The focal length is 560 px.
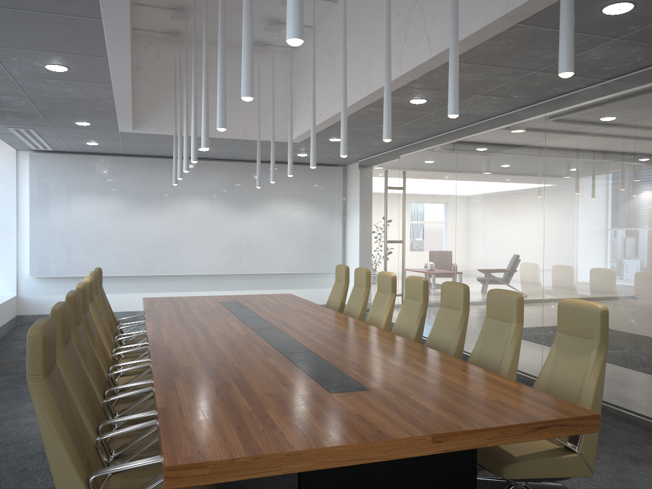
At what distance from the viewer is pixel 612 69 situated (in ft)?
18.1

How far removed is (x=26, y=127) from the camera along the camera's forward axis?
883 centimetres

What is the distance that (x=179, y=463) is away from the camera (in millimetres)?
2389

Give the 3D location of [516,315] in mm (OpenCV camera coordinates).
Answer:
(1565, 585, 4650)

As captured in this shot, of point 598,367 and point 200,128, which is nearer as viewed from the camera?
point 598,367

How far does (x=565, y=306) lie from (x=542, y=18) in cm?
216

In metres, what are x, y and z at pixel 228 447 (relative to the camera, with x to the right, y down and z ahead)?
(-0.44, 0.93, 2.57)

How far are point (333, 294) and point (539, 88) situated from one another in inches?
164

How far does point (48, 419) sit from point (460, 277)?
22.4ft

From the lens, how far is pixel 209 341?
5092mm

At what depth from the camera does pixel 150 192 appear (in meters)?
11.9

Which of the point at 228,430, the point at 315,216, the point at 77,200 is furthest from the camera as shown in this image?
the point at 315,216

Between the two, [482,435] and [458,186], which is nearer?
[482,435]

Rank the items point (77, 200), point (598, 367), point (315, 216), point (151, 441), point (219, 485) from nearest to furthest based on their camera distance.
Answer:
point (151, 441)
point (598, 367)
point (219, 485)
point (77, 200)
point (315, 216)

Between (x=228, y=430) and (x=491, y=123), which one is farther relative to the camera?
(x=491, y=123)

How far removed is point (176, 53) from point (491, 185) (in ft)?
17.7

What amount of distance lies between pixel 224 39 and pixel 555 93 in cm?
414

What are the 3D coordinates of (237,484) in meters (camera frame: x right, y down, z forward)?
(-0.66, 1.79, 4.21)

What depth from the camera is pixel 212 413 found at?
3.06 metres

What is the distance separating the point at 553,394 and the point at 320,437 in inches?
86.8

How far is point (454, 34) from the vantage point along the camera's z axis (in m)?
3.58

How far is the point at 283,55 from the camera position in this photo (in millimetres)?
9701

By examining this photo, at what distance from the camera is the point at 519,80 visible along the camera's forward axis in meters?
5.94
